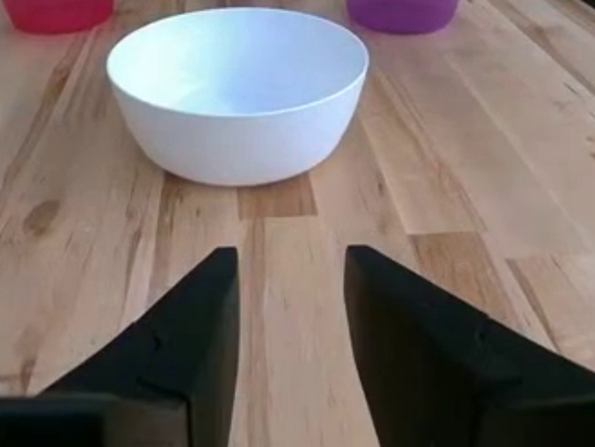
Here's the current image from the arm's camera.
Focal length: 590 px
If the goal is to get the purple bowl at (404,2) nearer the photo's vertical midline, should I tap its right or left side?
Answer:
right
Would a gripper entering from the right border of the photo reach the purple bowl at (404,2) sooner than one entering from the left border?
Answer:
yes
